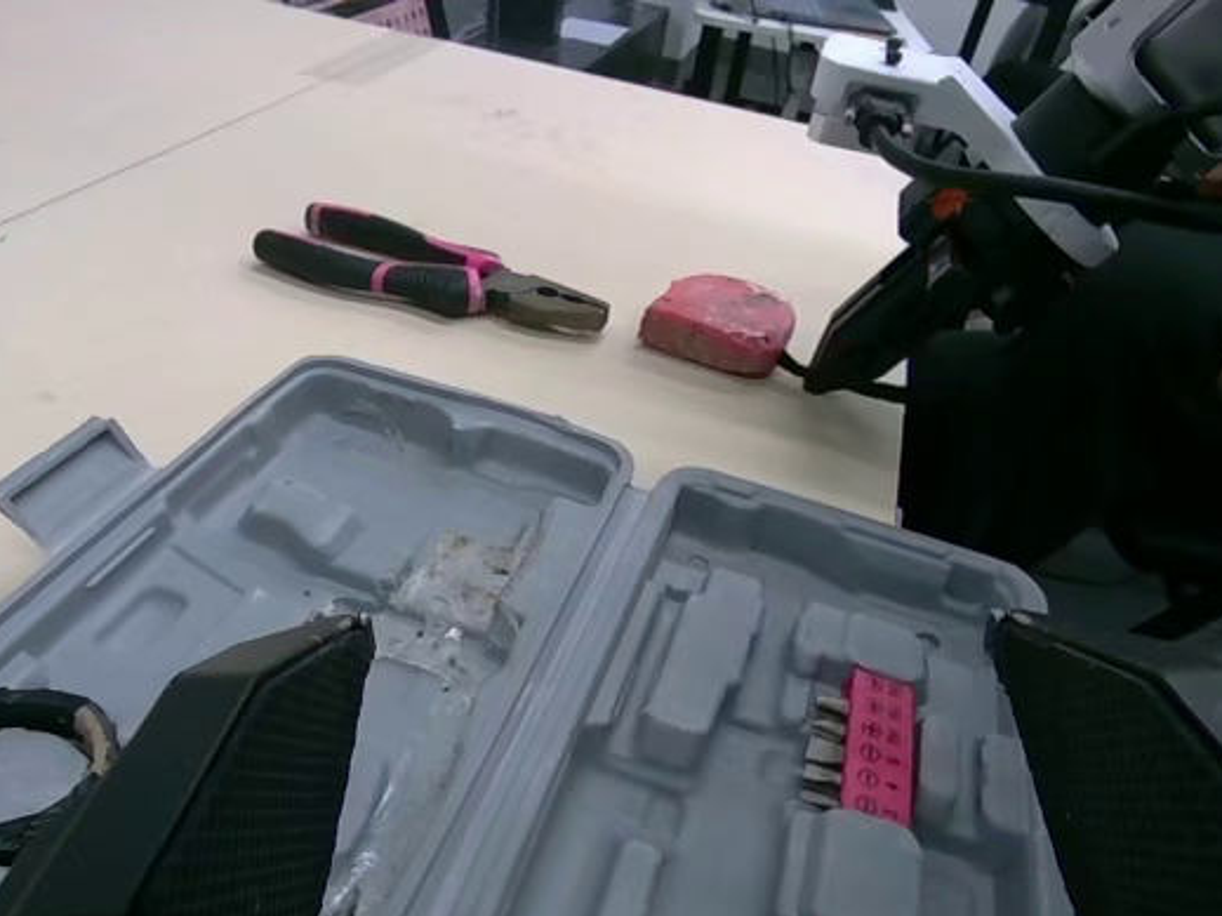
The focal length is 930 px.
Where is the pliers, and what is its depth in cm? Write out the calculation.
Location: (455, 281)
Endpoints: (267, 229), (606, 319)
Apparent size = sqrt((606 - 267)**2 + (319 - 229)**2) = 351 px
Actual size ~ 15.5 cm
Depth = focal length * actual size / apparent size = 930 * 15.5 / 351 = 41.1 cm
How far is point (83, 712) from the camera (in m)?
0.210
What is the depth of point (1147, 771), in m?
0.076
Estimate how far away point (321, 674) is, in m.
0.088
